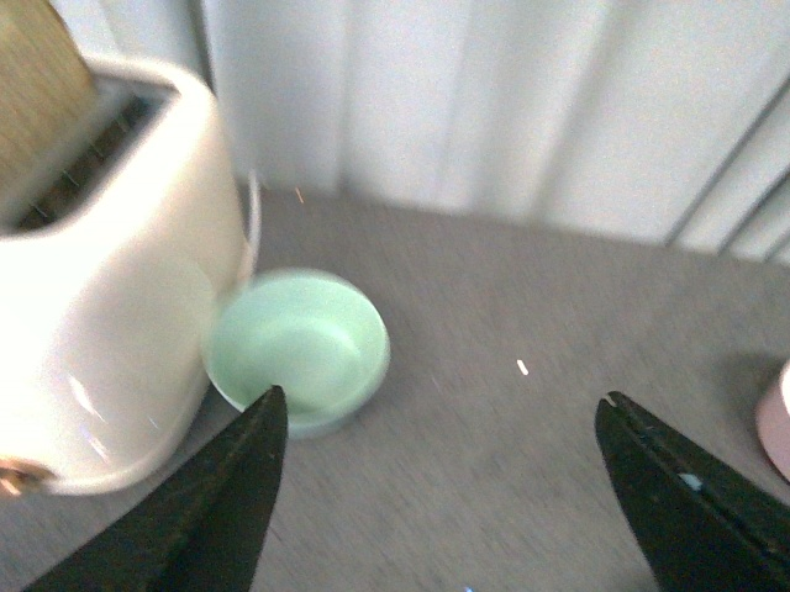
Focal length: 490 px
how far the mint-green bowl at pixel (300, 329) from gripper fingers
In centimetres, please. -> ~29.0 centimetres
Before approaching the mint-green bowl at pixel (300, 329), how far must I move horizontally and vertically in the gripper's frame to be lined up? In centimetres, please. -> left: 8.1 centimetres, down: 13.9 centimetres
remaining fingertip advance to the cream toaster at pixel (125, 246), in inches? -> ~4.7 inches
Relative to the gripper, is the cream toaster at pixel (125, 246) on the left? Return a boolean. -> true
